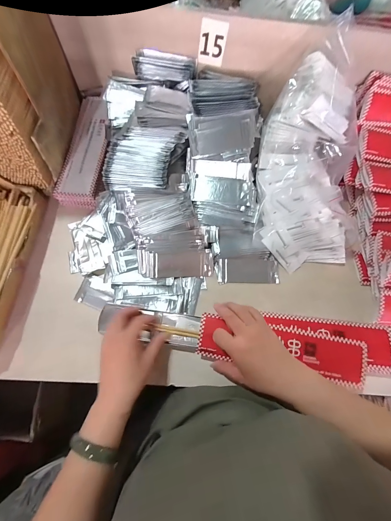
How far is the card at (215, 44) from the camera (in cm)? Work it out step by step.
Opposite edges: (215, 19), (208, 65)
Real size ≈ 9.1 cm
Size in the image = √((215 - 208)² + (65 - 19)²) = 47 px
Focal length ≈ 230 px
Depth = focal length · real size / size in the image = 230 · 9.1 / 47 = 44.5 cm
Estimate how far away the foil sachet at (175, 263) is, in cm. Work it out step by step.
Opposite edges: (137, 264), (213, 263)
Real size ≈ 14.7 cm
Size in the image = √((213 - 137)² + (264 - 263)²) = 76 px
Depth = focal length · real size / size in the image = 230 · 14.7 / 76 = 44.5 cm
